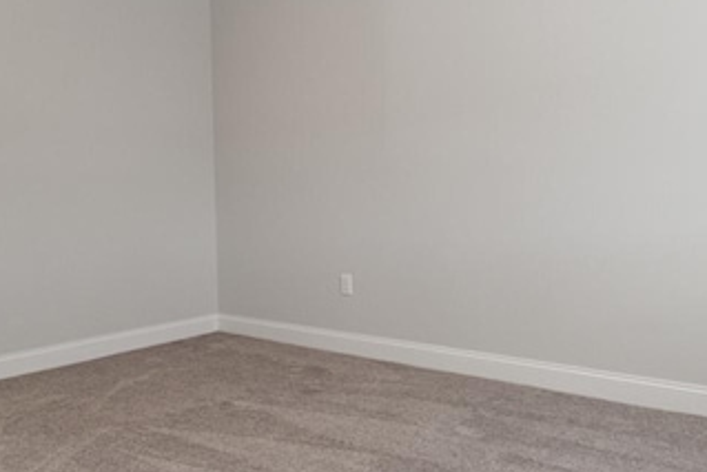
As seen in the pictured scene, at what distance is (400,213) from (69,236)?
1996mm

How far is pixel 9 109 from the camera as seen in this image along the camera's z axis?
3539 millimetres

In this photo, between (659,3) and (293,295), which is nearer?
(659,3)

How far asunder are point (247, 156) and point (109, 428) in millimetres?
2202

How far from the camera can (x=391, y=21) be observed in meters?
3.58

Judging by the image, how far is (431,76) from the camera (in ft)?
11.3

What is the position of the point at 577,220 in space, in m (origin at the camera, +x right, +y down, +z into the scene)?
(1.05, -0.08, 3.01)

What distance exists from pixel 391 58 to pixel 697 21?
5.11ft

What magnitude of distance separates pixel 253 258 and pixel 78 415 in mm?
1767

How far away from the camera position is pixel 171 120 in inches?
172

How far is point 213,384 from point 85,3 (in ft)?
8.01

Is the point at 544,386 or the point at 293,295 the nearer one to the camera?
the point at 544,386

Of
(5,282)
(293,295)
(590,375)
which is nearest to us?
(590,375)

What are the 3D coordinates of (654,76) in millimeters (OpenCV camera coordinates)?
(1293, -690, 2744)

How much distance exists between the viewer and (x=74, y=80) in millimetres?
3824

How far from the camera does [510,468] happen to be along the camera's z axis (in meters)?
2.27

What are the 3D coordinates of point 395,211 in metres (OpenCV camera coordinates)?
(0.24, -0.15, 3.68)

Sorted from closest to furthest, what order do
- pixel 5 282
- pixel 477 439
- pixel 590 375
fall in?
pixel 477 439 → pixel 590 375 → pixel 5 282

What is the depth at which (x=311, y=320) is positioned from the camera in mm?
4124

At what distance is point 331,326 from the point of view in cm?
402

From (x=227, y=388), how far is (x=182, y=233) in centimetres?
154

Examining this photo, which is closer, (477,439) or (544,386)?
(477,439)

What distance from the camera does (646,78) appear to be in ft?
9.09
